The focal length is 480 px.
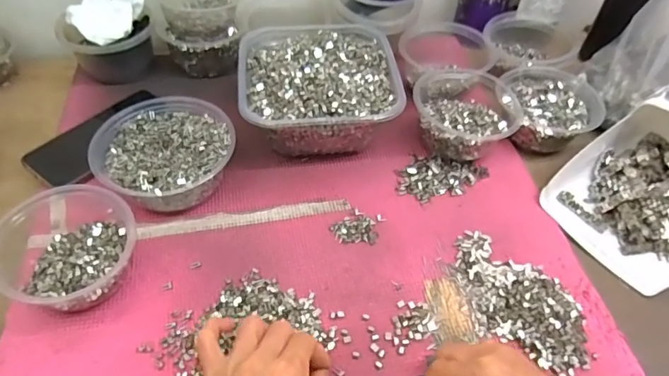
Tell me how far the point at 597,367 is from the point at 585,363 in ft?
0.033

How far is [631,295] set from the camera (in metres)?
0.453

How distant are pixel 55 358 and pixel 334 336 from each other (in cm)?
22.7

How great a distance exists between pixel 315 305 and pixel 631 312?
0.954ft

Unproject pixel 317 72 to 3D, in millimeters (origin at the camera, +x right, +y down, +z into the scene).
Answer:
(-18, -125, 517)

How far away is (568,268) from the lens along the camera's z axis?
45.9cm

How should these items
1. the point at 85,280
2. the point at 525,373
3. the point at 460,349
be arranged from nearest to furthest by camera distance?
the point at 525,373, the point at 460,349, the point at 85,280

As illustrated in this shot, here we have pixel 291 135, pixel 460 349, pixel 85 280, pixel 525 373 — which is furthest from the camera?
pixel 291 135

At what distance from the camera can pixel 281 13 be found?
62.6 cm

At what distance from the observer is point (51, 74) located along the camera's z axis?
2.102 feet

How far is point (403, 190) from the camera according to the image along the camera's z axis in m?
0.514

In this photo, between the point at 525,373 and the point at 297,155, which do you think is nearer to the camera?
the point at 525,373

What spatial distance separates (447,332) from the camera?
0.414m

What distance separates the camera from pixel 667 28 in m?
0.528

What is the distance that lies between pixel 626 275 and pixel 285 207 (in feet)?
1.126

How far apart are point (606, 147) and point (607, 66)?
12.3 cm

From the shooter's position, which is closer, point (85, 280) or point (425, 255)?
point (85, 280)

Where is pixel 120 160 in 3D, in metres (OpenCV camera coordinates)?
(-0.212, -0.028, 0.473)

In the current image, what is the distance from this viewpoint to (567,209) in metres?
0.505

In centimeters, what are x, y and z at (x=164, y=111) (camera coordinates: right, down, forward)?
(-18.3, -8.2, 51.4)

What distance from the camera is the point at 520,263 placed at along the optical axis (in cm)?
46.1

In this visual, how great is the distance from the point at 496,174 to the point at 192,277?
338mm

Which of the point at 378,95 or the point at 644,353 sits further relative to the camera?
the point at 378,95
